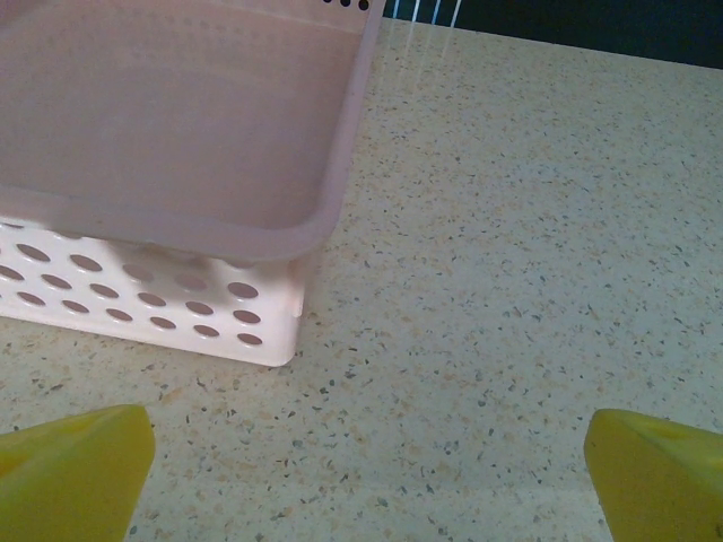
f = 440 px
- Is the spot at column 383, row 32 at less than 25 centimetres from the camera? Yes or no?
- no
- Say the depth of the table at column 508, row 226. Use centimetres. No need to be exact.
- 24 centimetres
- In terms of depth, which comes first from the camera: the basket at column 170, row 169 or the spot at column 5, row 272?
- the spot at column 5, row 272
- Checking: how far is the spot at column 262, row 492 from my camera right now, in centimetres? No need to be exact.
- 14 centimetres
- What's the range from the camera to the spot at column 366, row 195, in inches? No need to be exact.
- 9 inches
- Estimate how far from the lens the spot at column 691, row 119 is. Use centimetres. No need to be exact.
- 36 centimetres
